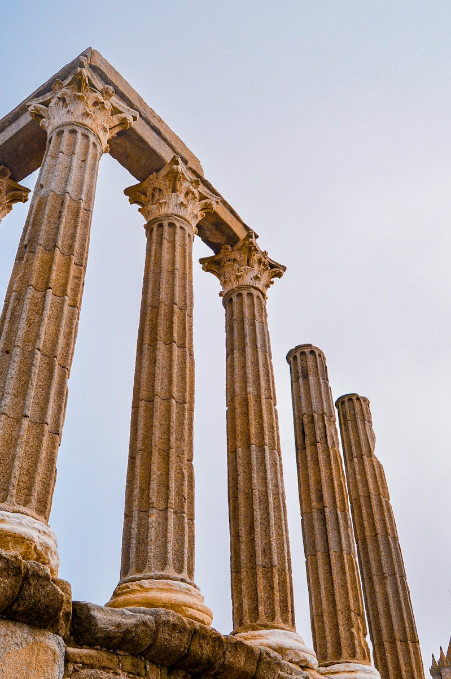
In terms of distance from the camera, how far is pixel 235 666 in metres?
8.28

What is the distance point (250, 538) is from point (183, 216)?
6.94 metres

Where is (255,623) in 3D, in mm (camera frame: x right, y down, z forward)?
(526, 5017, 12700)

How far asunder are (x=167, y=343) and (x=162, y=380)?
2.68ft

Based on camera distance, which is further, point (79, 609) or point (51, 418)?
point (51, 418)

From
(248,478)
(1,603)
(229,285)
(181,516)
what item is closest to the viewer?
(1,603)

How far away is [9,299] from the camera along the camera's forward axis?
10.7 meters

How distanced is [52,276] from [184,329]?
12.1ft

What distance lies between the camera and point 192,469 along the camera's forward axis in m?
12.5

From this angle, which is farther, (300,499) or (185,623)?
(300,499)

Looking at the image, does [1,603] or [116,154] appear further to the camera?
[116,154]

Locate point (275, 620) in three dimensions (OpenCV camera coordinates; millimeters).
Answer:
(877, 4976, 12731)

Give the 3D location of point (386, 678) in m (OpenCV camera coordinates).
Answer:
(4.16, 8.78, 18.72)

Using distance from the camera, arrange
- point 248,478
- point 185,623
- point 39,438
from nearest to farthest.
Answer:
point 185,623
point 39,438
point 248,478

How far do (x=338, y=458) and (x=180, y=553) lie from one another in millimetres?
8913

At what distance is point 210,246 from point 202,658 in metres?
12.2

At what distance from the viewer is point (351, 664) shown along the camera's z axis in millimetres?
15383

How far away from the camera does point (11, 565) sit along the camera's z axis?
6205 mm

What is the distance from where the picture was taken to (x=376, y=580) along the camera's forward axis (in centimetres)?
2029

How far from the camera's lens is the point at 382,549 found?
20.8 metres

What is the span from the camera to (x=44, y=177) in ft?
39.7

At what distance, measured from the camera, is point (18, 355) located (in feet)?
32.7

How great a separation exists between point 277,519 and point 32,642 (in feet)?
26.7
